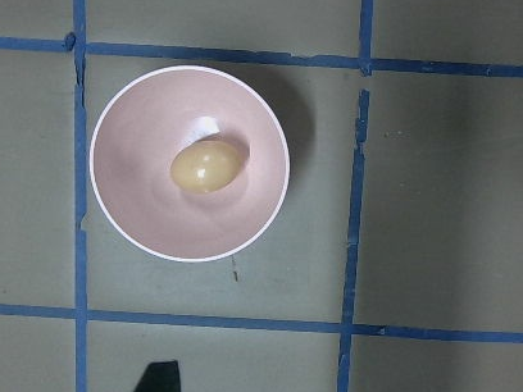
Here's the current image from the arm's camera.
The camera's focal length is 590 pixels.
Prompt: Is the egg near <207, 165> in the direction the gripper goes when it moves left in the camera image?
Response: yes

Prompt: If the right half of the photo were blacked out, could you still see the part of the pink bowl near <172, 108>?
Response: yes

